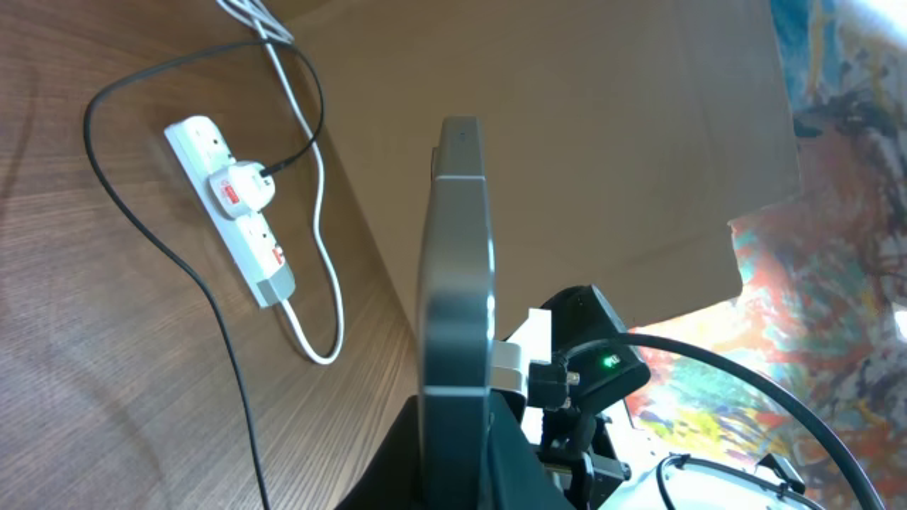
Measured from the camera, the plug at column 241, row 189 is 43.1 cm away.
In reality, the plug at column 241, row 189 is 5.6 cm wide.
